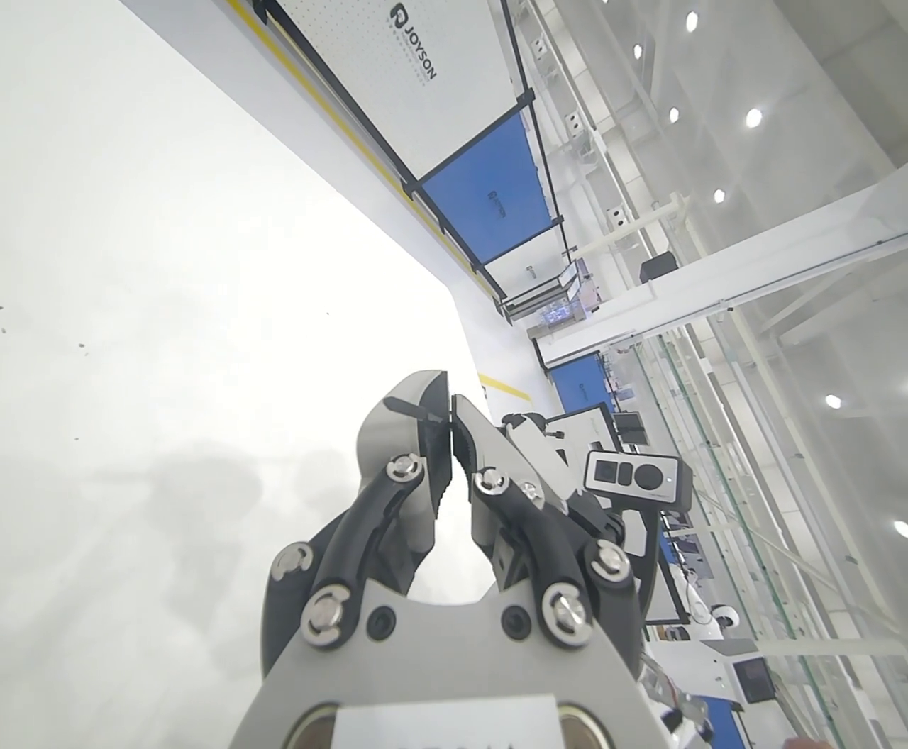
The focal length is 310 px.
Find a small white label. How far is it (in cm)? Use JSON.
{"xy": [506, 721], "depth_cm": 4.7}
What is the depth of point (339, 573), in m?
0.065
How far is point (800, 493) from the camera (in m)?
3.502
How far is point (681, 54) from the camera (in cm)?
307.5
